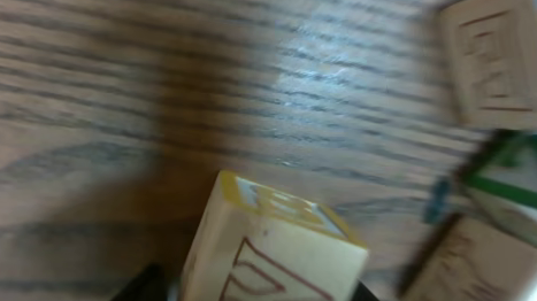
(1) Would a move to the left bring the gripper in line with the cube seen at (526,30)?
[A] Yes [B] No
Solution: B
